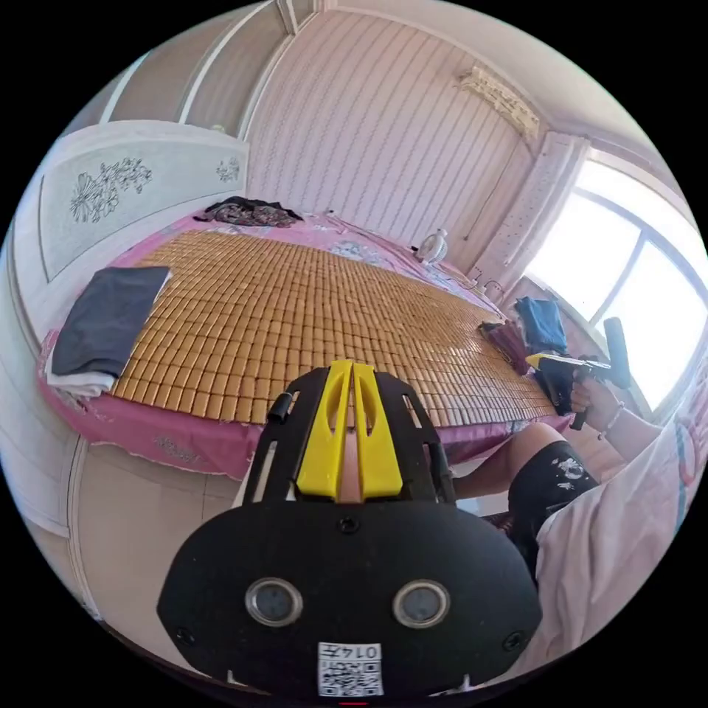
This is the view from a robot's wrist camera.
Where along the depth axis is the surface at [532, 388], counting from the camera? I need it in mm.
It's 1006 millimetres away.
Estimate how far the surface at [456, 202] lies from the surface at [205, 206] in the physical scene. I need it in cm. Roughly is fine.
They're about 312 centimetres apart.
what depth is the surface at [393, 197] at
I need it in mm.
I'd estimate 2234 millimetres.
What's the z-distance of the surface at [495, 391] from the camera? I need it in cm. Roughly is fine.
Around 81 centimetres.
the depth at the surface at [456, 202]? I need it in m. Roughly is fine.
Depth: 2.26 metres.
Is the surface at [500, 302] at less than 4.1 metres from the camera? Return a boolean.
True
